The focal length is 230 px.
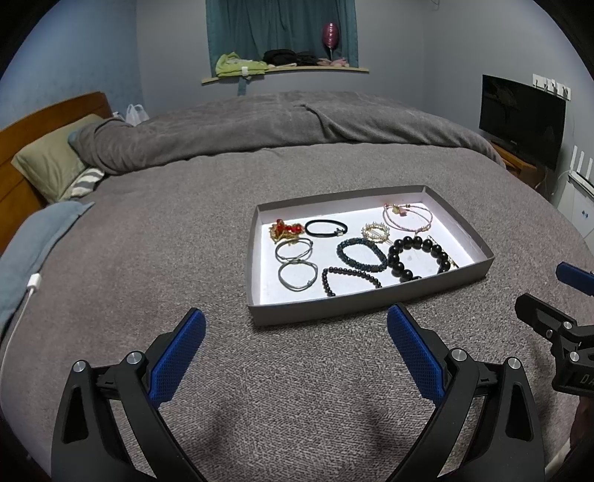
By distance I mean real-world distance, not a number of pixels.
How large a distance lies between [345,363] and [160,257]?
0.300m

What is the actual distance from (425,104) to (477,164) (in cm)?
205.0

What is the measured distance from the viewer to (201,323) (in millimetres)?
102

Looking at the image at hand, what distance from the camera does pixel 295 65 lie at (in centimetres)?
169.9

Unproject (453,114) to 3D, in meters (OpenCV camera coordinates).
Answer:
(1.418, -1.192, 1.461)

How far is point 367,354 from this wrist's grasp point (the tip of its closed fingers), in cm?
10.3

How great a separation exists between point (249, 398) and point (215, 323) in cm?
9.2

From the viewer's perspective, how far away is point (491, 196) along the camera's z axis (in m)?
0.381

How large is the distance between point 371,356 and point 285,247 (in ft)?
0.593

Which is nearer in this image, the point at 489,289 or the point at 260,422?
the point at 260,422

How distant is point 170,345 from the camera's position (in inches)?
2.90

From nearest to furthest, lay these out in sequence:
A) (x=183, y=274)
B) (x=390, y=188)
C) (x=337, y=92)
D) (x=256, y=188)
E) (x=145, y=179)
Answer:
(x=183, y=274)
(x=390, y=188)
(x=256, y=188)
(x=145, y=179)
(x=337, y=92)

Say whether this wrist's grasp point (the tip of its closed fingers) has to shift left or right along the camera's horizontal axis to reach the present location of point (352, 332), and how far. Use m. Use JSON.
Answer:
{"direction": "right", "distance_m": 0.053}

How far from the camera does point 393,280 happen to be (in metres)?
0.243

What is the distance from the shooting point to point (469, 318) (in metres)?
0.184

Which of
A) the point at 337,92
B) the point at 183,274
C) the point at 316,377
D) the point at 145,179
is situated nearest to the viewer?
the point at 316,377

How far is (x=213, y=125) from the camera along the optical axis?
27.37 inches

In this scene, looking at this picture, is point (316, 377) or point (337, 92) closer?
point (316, 377)

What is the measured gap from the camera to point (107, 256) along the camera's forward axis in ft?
1.068

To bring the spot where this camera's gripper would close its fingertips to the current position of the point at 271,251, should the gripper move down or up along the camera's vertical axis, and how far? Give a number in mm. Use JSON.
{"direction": "up", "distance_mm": 26}

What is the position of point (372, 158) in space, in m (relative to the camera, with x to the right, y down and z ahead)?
(0.202, -0.233, 0.558)

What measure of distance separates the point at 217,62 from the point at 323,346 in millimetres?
2391

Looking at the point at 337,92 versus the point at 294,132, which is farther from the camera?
the point at 337,92

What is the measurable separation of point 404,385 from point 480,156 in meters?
0.856

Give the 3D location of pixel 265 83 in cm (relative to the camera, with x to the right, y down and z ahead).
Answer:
(-29.9, -152.5, 175.4)

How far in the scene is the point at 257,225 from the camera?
0.323 m

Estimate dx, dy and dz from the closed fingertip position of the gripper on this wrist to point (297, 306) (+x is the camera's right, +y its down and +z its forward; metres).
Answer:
(0.000, 0.019, 0.066)
